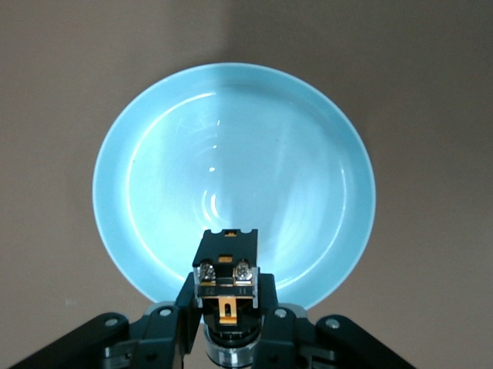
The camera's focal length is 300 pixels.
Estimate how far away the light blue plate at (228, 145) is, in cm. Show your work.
Real size ≈ 17.9 cm
Opposite edges: (94, 177), (374, 190)
Size in the image = √((374 - 94)² + (190 - 177)²) = 280 px
Depth = focal length × real size / size in the image = 300 × 17.9 / 280 = 19.2 cm
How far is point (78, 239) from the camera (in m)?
0.226
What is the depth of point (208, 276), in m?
0.125
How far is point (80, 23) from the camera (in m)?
0.180
